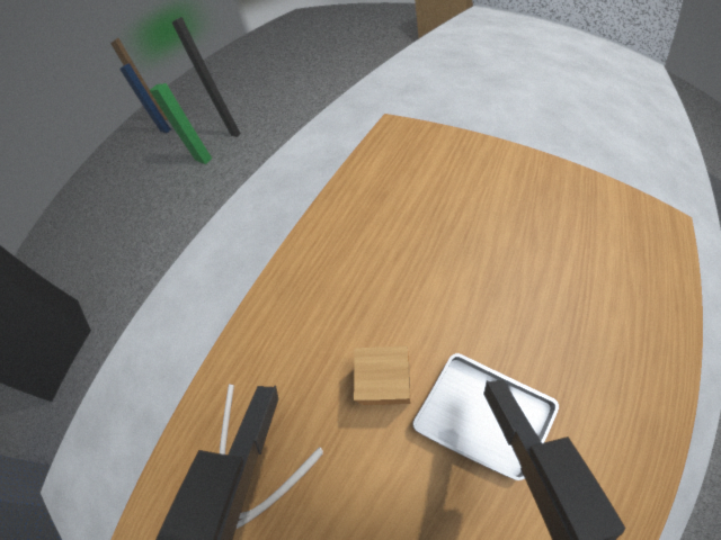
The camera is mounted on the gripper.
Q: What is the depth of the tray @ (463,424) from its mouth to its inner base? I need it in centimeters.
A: 1
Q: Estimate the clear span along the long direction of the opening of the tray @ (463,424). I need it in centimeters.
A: 8
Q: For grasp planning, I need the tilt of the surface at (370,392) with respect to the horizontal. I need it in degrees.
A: 0
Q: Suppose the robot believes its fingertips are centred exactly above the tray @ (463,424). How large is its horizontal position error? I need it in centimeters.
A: 6
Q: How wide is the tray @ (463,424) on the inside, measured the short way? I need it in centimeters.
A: 5
